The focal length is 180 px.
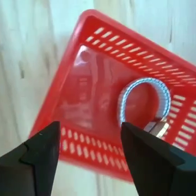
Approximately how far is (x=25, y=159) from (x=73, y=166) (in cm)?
15.9

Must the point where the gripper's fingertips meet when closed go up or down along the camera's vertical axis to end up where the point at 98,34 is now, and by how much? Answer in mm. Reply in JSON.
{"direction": "up", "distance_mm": 73}

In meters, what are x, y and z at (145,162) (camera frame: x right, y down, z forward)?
(0.020, 0.028, 0.080)

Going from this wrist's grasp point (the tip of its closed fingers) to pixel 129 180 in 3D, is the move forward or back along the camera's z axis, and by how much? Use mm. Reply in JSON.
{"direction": "forward", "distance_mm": 54}

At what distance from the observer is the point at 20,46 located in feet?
0.539

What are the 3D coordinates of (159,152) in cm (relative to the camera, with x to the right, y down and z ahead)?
(2.3, 2.1, 7.2)

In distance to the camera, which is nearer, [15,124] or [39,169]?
[39,169]

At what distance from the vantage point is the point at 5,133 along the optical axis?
0.175 metres

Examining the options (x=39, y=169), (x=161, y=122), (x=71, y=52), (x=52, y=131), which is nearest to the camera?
(x=39, y=169)

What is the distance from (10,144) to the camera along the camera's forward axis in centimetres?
17.9

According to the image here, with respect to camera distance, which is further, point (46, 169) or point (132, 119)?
point (132, 119)

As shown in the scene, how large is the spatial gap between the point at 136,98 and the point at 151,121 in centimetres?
3.0

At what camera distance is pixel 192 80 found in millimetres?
178

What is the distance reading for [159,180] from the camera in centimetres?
7.1

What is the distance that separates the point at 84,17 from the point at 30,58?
7.3cm

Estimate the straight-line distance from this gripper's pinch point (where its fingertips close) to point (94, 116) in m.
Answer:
0.091

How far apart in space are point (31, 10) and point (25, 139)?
13.1 centimetres

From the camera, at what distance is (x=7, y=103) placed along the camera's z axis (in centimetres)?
17.0

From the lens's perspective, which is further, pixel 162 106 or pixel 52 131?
pixel 162 106

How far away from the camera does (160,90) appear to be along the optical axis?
7.85 inches

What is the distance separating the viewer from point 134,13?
0.194 meters

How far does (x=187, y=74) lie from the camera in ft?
0.557

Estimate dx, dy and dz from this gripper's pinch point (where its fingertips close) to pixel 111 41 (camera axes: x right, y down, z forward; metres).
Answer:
(0.016, -0.068, 0.047)

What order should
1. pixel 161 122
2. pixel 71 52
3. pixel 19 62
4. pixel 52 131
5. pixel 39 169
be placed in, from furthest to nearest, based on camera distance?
pixel 161 122, pixel 19 62, pixel 71 52, pixel 52 131, pixel 39 169

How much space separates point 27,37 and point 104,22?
8.0cm

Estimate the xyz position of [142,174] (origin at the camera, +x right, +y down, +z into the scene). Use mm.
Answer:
(20, 35, 83)

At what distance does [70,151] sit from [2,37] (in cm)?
12.4
